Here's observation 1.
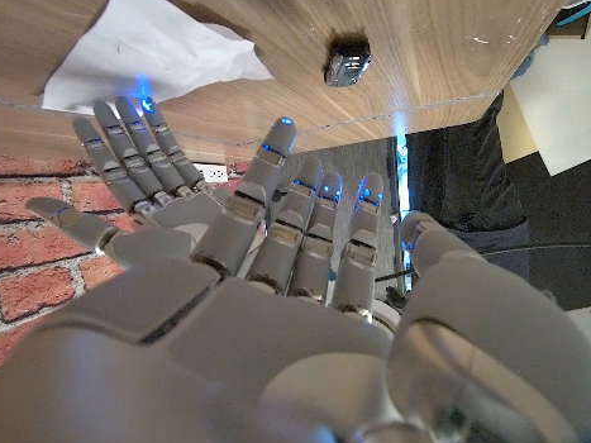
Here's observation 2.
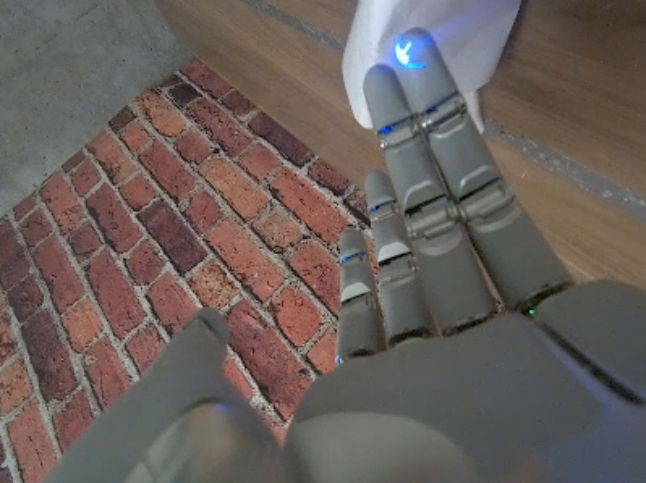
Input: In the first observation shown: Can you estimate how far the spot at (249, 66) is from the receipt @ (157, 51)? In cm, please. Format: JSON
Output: {"estimate_cm": 6.5}
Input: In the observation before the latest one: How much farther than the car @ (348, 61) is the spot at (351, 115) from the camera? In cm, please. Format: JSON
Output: {"estimate_cm": 22.0}
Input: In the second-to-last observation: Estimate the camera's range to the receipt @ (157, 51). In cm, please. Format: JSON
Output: {"estimate_cm": 21.9}
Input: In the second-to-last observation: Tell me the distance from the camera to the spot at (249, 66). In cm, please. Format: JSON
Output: {"estimate_cm": 24.4}
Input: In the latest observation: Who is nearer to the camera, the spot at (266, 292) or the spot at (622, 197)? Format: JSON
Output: {"estimate": "spot at (622, 197)"}
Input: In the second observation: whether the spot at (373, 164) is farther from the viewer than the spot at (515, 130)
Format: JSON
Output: {"estimate": true}
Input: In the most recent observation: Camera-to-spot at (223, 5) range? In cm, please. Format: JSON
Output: {"estimate_cm": 54.5}
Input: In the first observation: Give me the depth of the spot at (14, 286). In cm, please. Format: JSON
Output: {"estimate_cm": 50.0}
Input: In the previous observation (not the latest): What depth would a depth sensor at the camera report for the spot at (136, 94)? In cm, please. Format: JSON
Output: {"estimate_cm": 29.2}
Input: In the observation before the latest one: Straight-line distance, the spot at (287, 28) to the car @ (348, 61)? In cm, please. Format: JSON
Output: {"estimate_cm": 5.1}
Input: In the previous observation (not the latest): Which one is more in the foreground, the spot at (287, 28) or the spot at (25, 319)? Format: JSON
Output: {"estimate": "spot at (287, 28)"}
